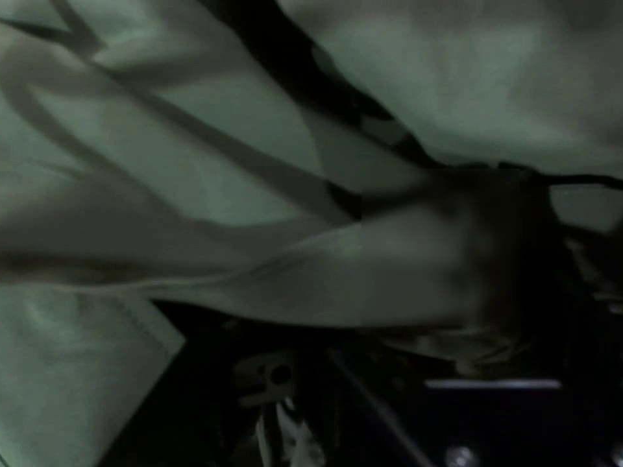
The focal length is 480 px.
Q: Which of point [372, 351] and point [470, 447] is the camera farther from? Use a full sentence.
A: Checking point [372, 351] against point [470, 447], the farther from the camera turns out to be point [372, 351].
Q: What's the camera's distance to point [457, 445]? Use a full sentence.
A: The camera is separated from point [457, 445] by 0.070 meters.
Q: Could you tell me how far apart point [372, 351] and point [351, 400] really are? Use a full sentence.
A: Measured in 3D, the distance from point [372, 351] to point [351, 400] is 0.012 meters.
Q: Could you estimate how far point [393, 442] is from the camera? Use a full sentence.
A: Relative to the camera, point [393, 442] sits at a depth of 0.074 meters.
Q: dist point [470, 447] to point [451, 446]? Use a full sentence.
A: Going straight from point [470, 447] to point [451, 446] covers 0.003 meters.
